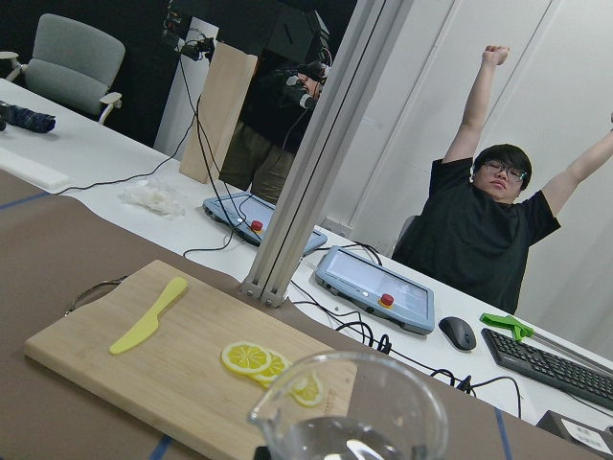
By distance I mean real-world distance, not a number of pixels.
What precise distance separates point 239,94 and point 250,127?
367mm

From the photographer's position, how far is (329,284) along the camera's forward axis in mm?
1013

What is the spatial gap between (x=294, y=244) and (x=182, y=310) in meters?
0.179

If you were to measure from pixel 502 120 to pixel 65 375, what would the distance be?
2.363m

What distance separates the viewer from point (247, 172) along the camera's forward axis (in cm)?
170.4

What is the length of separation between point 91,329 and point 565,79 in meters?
2.445

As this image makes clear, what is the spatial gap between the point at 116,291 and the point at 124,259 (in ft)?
0.364

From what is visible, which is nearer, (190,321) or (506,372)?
(190,321)

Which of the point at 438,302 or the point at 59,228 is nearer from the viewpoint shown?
the point at 59,228

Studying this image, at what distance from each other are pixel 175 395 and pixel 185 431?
42mm

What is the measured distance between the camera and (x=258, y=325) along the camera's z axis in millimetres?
604

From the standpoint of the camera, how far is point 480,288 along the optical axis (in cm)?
144.2

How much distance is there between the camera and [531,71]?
2.216m

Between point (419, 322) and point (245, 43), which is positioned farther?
point (245, 43)

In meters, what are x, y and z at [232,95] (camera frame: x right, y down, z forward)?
(-0.211, -0.373, 1.241)

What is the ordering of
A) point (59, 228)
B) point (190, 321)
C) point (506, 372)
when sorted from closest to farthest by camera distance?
point (190, 321) < point (59, 228) < point (506, 372)

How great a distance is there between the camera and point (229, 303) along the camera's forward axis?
0.622m

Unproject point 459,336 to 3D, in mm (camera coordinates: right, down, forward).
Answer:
(353, 253, 1033)

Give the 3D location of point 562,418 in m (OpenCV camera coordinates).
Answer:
(0.459, 0.342, 0.794)

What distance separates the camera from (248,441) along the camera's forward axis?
0.433 metres

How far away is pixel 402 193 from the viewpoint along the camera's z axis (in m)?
2.526

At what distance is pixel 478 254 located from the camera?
57.31 inches

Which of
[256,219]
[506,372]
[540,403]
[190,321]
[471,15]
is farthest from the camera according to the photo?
[471,15]
